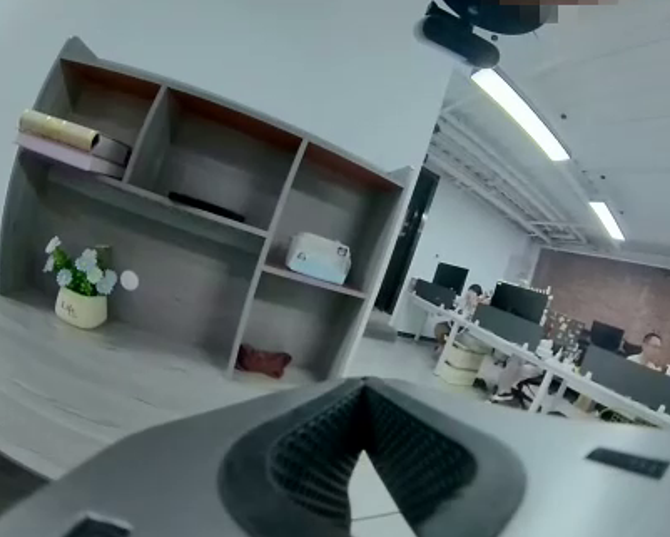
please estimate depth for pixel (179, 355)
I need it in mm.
Around 523 mm
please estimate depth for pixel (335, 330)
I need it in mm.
Around 657 mm
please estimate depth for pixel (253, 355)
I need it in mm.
Around 589 mm
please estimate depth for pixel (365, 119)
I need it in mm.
Around 599 mm
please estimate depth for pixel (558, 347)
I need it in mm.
Around 1634 mm
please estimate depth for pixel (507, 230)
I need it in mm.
Around 3880 mm
